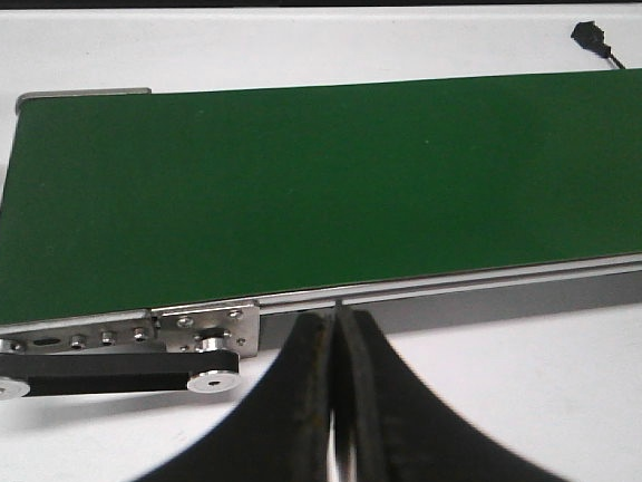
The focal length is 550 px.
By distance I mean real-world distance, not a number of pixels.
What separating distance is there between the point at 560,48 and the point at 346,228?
1.144 feet

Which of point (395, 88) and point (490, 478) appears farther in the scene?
point (395, 88)

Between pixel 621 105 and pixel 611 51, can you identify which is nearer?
pixel 621 105

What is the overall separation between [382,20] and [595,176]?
0.897 feet

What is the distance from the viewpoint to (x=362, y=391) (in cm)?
8.6

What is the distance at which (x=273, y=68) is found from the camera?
0.472 meters

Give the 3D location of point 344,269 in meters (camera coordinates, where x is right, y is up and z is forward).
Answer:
(0.013, -0.015, 0.292)

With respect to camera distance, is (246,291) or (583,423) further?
(583,423)

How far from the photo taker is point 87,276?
27.8 centimetres

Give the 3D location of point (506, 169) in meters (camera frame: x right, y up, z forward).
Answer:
(0.116, 0.045, 0.339)

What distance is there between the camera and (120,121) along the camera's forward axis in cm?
33.5

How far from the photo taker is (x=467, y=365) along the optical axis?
34.1cm

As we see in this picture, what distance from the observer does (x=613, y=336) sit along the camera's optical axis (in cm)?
36.0

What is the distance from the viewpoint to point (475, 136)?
353 millimetres

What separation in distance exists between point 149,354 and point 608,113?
1.090ft

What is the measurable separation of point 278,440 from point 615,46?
1.901 ft

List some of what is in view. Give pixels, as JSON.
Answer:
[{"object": "black cable plug", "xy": [589, 37]}]

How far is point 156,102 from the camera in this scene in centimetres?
34.5
